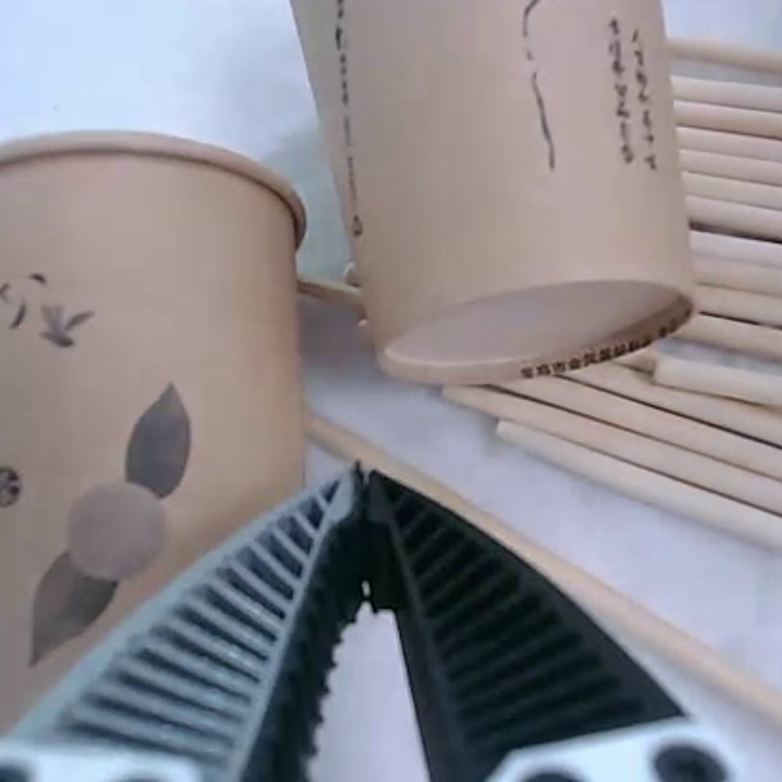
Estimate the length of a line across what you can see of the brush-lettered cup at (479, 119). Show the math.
Physical size ≈ 5.2 cm
Opposite edges: (326, 134), (673, 102)
Size in the image = √((673 - 326)² + (134 - 102)²) = 348 px
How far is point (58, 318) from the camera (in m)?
0.12
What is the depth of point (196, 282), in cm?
13.2
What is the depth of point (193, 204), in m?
0.13
